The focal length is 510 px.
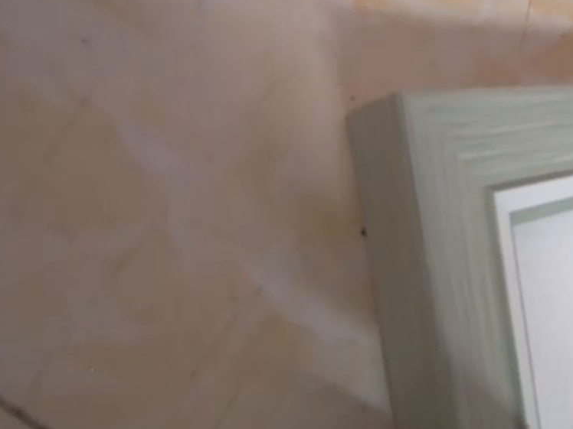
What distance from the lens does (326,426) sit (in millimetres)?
96

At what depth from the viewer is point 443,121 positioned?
0.081m

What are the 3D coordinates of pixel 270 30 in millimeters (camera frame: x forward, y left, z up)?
(94, 2, 29)

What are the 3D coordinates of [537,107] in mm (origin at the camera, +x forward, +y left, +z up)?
(87, -46, 19)

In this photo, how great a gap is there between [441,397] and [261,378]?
0.031m

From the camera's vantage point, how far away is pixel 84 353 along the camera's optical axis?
0.283 feet

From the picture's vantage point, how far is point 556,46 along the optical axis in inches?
4.41

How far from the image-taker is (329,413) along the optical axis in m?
0.096

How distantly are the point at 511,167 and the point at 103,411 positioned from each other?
72 millimetres

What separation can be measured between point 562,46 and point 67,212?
0.106m

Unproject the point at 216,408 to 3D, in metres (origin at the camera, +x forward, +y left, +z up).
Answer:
(0.091, 0.010, -0.029)

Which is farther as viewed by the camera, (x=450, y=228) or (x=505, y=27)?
(x=505, y=27)

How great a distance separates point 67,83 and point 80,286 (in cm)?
2.7

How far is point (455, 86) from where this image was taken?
4.07 inches

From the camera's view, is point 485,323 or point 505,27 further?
point 505,27

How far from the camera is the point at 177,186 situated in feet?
0.294

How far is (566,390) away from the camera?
0.332 ft

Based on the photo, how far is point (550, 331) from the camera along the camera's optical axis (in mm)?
100

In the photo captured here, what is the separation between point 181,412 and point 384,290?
1.42 inches
